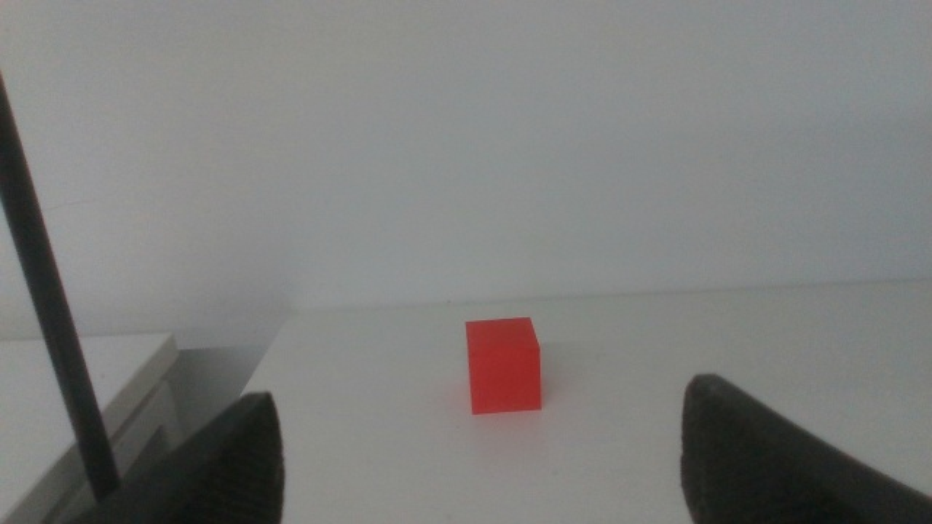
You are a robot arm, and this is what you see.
Right or left: which way to slide the gripper toward the red cube? -> Confirmed: right.
Is the gap between the fingertips and the thin dark rod smaller than 70 cm? True or false? -> true
